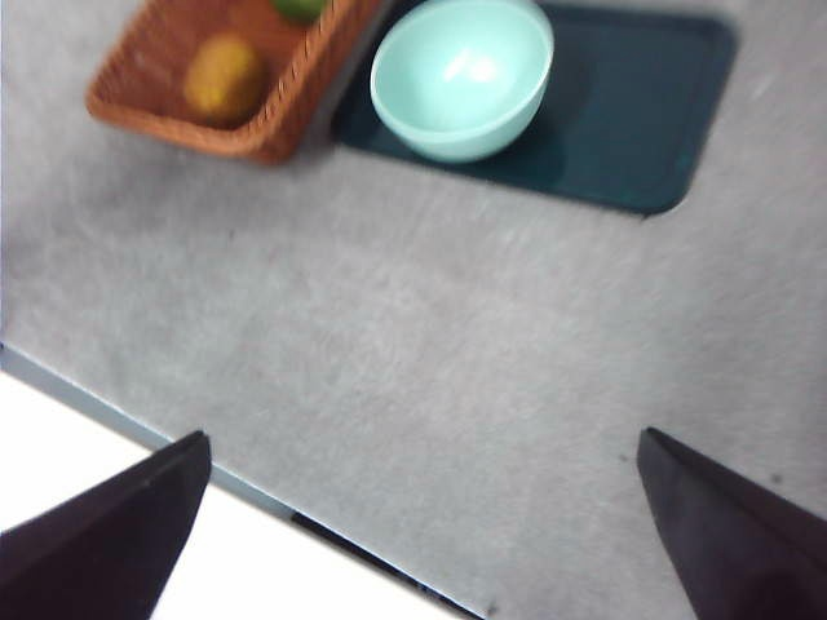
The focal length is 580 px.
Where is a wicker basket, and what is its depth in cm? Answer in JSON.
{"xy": [278, 123], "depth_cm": 40.4}
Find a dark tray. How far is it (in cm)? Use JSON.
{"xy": [633, 102], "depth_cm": 39.5}
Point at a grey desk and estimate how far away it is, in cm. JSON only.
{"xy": [427, 337], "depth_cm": 37.7}
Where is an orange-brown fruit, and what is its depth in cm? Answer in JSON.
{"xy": [222, 76], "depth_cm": 43.9}
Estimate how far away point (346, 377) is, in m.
0.38
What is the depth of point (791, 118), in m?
0.36
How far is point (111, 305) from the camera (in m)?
0.46
